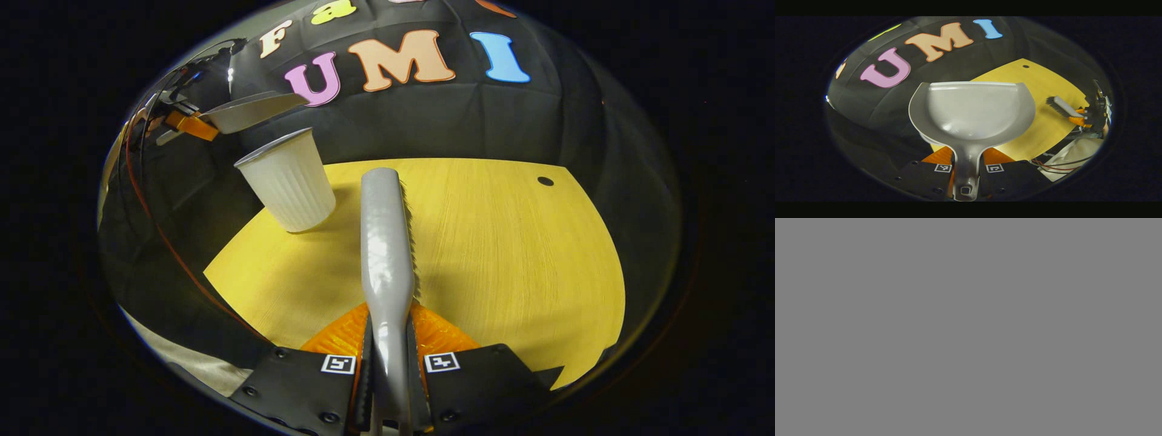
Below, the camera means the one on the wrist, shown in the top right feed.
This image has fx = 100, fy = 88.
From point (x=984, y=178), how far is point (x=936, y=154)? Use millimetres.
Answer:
66
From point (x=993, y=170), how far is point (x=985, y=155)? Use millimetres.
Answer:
35
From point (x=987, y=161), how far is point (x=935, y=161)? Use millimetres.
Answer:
55
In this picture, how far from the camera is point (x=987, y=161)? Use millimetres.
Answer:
85
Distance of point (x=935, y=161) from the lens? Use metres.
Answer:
0.084
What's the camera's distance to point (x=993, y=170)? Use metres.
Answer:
0.064
